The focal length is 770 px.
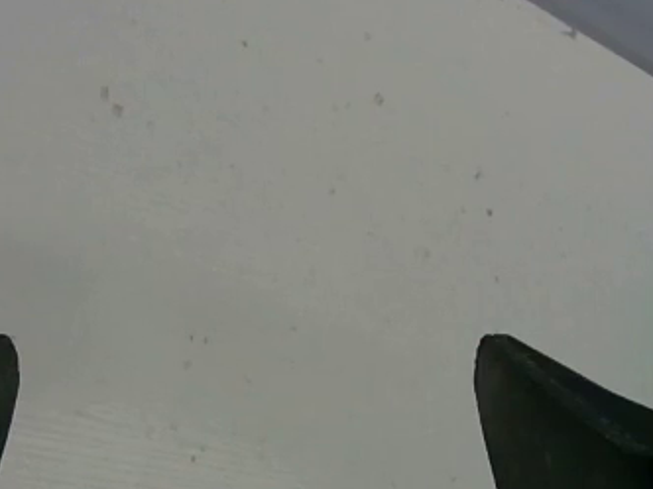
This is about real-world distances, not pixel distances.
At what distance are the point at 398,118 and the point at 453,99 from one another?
2.31 inches

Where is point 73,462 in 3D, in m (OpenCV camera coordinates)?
(-0.109, 0.094, 0.323)

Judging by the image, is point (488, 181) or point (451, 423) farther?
point (488, 181)

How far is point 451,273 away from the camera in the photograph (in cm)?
48.4

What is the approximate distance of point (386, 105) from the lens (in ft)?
1.642

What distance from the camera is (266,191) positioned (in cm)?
42.7

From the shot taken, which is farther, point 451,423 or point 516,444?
point 451,423

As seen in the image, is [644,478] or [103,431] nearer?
[644,478]

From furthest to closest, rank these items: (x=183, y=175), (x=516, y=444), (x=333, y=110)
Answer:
(x=333, y=110) > (x=183, y=175) > (x=516, y=444)

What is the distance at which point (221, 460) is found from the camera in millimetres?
360

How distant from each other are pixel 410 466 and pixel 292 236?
14.2 cm

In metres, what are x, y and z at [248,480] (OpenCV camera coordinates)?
(-0.038, 0.114, 0.365)

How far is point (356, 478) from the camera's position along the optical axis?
400 mm

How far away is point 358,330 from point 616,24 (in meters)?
0.418

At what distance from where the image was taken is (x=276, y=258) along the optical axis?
41.6 centimetres

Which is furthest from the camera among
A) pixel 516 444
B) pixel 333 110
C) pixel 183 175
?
pixel 333 110

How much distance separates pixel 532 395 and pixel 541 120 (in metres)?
0.500

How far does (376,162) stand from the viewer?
479 millimetres

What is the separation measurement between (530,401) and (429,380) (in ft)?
1.096

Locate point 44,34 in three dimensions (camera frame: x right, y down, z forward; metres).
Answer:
(-0.143, -0.107, 0.381)

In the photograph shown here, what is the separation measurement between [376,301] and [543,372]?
32.5cm

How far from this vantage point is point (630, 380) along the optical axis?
0.550m

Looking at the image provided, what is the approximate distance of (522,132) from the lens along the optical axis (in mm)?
570
